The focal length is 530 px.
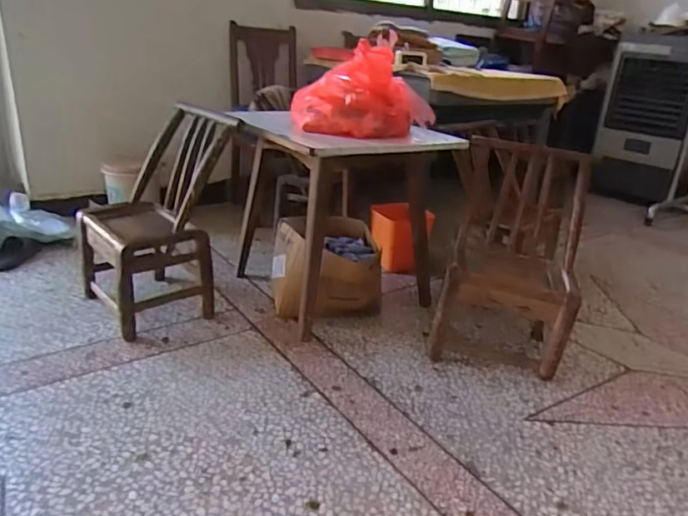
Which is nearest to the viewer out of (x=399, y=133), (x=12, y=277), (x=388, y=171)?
(x=399, y=133)

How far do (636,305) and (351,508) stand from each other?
1.617m

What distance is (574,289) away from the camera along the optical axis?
1538mm

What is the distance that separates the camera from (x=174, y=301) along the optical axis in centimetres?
192.3

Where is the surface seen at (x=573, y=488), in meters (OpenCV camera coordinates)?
(0.525, 0.526, 1.200)

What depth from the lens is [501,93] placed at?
2.458 metres

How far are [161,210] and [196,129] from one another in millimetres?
330

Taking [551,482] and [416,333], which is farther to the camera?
[416,333]

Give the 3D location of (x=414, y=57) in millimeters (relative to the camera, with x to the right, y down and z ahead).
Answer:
(364, -1035, 2693)

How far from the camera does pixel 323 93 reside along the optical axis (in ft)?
5.407

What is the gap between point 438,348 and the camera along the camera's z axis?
1.585 metres

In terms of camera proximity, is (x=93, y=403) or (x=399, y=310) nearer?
(x=93, y=403)

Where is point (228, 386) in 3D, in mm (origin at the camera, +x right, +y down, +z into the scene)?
(-317, 354, 1472)

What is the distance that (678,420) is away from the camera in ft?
4.775

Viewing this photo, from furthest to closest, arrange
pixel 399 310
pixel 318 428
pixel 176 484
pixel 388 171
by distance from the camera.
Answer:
1. pixel 388 171
2. pixel 399 310
3. pixel 318 428
4. pixel 176 484

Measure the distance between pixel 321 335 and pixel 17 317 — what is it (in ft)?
3.480

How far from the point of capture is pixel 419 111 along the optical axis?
1773 mm

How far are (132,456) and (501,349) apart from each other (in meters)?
1.139

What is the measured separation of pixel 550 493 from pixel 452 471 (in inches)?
8.63

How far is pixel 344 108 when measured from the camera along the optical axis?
1.625 metres

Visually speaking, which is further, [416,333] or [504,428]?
[416,333]

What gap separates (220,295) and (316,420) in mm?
764

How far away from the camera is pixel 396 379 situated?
153.4 centimetres
